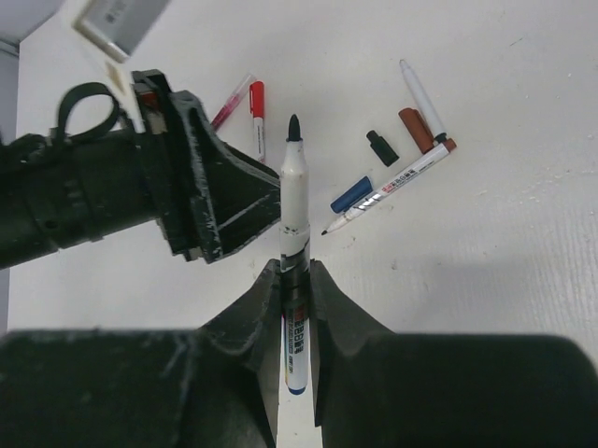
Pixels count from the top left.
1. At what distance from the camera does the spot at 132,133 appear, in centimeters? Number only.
18.1
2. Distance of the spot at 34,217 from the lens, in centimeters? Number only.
17.8
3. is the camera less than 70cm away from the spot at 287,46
yes
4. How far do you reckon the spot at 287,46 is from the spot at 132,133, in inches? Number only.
10.2
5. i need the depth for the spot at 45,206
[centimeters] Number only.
17.9
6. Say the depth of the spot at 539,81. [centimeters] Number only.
26.3
